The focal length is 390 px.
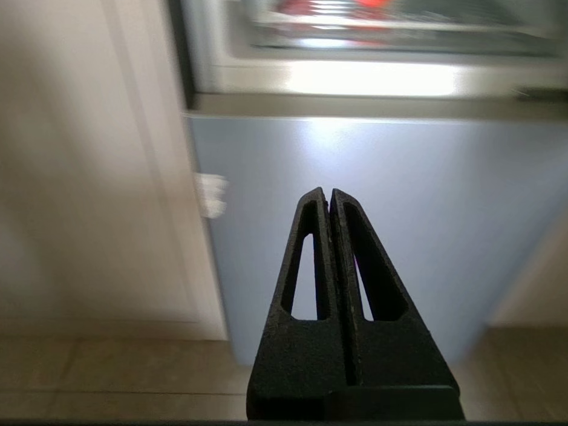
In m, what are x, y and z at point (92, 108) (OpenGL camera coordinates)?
(-0.296, 0.162, -0.614)

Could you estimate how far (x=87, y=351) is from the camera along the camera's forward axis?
1100 mm

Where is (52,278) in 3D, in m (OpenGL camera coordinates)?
(-0.536, -0.152, -0.923)

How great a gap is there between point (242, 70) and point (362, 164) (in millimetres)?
220

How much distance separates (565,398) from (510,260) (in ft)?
1.791

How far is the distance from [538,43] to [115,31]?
0.581 m

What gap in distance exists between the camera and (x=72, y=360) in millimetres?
1082

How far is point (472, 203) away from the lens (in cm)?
64.1

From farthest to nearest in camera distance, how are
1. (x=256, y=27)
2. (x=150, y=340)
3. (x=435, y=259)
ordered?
(x=150, y=340)
(x=435, y=259)
(x=256, y=27)

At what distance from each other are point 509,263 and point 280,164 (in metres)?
0.506

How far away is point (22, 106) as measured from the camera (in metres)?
0.613

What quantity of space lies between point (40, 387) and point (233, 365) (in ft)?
1.639

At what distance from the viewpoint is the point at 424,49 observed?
1.794 ft

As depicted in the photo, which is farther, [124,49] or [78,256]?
[78,256]

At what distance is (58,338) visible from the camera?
112.1cm

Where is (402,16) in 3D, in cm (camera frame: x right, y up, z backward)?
(16.6, 27.7, -54.5)

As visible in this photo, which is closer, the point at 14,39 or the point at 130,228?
the point at 14,39

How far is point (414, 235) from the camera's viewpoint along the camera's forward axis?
69.4cm

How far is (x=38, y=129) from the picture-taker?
0.641 meters

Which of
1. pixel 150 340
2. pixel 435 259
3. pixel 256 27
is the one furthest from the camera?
pixel 150 340

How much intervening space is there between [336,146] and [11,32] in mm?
463

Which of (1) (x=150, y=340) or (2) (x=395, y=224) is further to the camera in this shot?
(1) (x=150, y=340)

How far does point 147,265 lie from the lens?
88.6 cm
